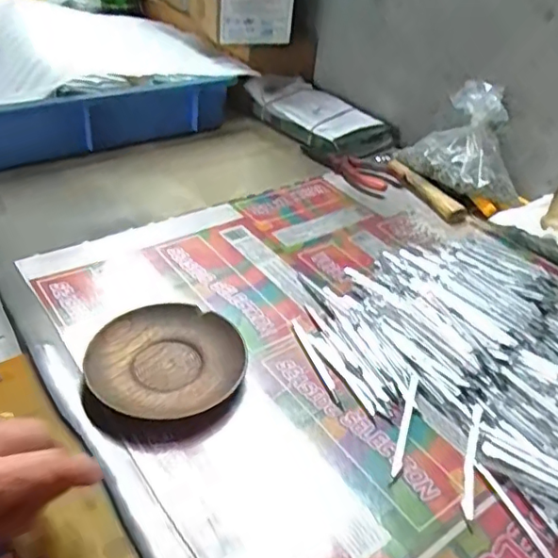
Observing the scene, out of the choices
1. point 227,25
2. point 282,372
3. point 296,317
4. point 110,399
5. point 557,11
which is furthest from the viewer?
point 227,25

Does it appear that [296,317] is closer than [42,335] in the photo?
No

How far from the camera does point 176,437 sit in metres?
0.376

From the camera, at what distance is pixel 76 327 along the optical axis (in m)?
0.464

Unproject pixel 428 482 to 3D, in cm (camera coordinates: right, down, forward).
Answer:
(9.9, 13.5, 36.9)

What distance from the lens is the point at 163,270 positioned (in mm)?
523

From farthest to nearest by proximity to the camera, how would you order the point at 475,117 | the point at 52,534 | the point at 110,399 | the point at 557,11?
the point at 475,117 > the point at 557,11 > the point at 110,399 > the point at 52,534

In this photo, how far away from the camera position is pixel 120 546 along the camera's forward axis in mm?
318

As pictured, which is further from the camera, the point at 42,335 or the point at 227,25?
the point at 227,25

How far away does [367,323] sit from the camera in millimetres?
469

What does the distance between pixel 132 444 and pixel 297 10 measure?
644 mm

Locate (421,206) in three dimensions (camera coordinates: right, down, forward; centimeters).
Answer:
(16.8, -8.5, 65.3)

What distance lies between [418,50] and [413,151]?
0.152m

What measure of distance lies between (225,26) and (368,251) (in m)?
0.382

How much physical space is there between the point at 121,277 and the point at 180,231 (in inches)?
3.65

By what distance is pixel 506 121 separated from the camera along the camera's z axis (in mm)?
650

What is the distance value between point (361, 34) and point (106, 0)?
410 mm

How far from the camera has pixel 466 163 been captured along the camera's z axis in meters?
0.648

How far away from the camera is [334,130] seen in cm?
73.7

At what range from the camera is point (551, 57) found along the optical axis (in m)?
0.596

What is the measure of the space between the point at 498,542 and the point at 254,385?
0.188 m

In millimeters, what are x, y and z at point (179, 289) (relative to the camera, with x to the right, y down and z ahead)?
(-91, 10, 509)

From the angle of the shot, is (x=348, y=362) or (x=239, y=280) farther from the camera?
(x=239, y=280)
